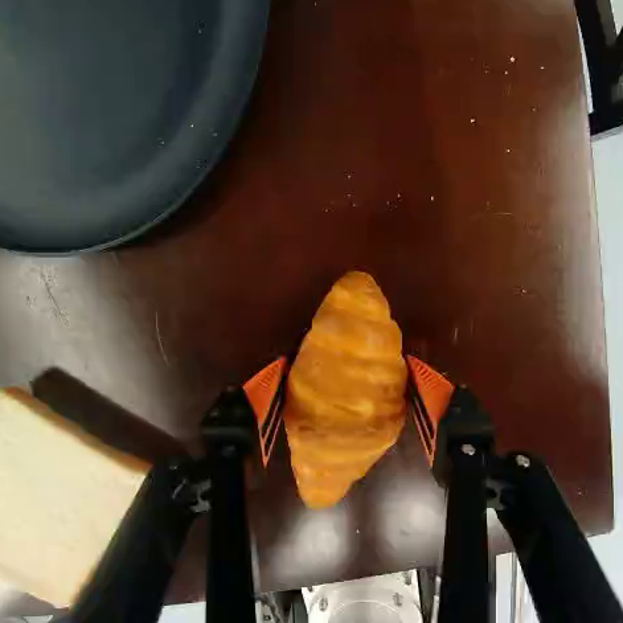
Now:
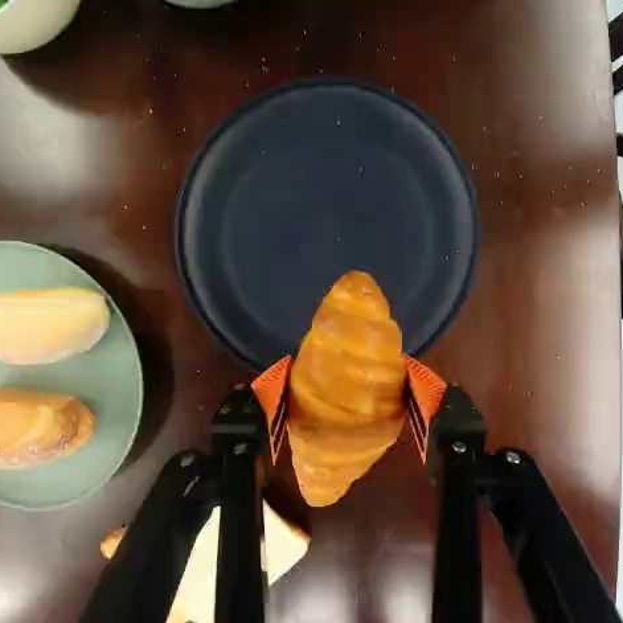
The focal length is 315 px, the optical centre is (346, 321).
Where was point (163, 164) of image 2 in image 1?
out of view
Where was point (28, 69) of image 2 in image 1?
out of view
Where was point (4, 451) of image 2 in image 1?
out of view
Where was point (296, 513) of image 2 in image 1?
[141, 442]
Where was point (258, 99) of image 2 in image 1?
out of view
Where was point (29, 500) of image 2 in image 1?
out of view
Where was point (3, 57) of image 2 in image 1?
out of view
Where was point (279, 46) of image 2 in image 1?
out of view
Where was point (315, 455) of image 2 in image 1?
moved
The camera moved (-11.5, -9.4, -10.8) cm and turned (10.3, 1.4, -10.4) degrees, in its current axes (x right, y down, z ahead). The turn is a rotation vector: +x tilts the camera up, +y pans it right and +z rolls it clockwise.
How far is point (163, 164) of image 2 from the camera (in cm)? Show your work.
Same point in image 1: out of view, so can't triangulate
Depth ≈ 28.1 cm
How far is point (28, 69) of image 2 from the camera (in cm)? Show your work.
Same point in image 1: out of view, so can't triangulate
Depth ≈ 27.7 cm
